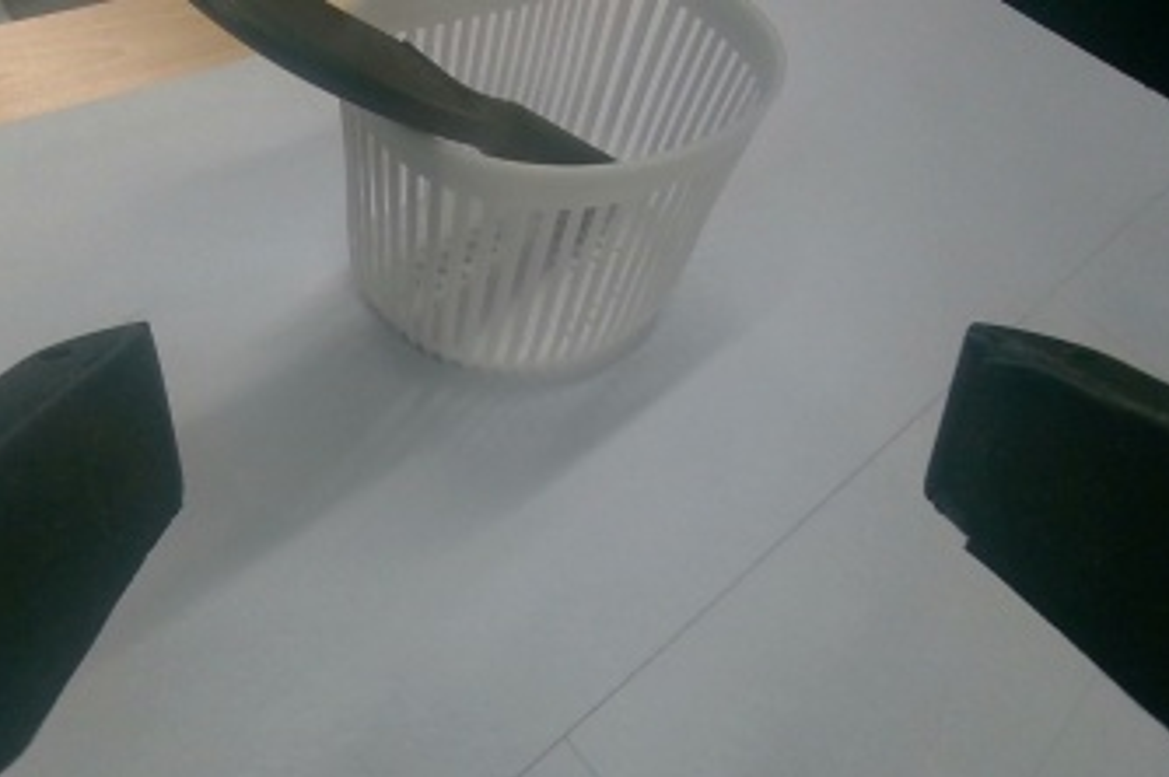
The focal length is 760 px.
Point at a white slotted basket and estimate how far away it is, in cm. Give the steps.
Location: (516, 257)
Edges: (348, 185), (722, 185)
Span in the image = 722 - 348 = 374 px
Real span ≈ 11.1 cm
Depth = focal length * real span / span in the image = 760 * 11.1 / 374 = 22.6 cm
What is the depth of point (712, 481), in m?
0.25
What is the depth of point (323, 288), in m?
0.27
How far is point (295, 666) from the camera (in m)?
0.20
